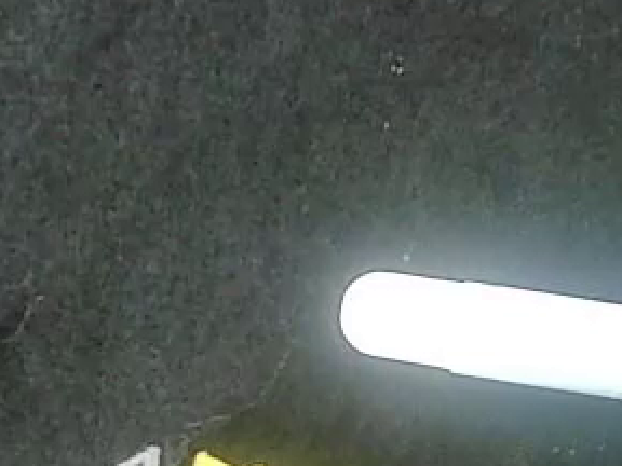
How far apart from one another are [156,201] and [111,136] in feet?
0.041

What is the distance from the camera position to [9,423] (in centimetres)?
14.8

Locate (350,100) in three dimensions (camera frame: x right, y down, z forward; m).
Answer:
(0.006, -0.020, 0.151)

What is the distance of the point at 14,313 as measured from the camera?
0.151 meters

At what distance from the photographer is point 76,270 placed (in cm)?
15.1

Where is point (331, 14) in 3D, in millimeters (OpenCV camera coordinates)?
(3, -33, 153)

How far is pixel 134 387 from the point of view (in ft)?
0.486

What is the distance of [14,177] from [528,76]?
0.080 m

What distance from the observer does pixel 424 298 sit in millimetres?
146

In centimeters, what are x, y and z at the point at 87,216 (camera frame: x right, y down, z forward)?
(-3.5, -0.3, 15.2)

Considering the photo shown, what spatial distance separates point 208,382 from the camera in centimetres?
14.8

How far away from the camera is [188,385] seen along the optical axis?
0.485 ft

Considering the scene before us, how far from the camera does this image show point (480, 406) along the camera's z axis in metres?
0.146

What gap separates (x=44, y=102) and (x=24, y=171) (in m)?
0.011

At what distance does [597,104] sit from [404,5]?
0.107 ft

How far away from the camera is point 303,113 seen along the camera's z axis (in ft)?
0.504

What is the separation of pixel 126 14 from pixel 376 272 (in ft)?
0.186

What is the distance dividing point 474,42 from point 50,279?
0.074m
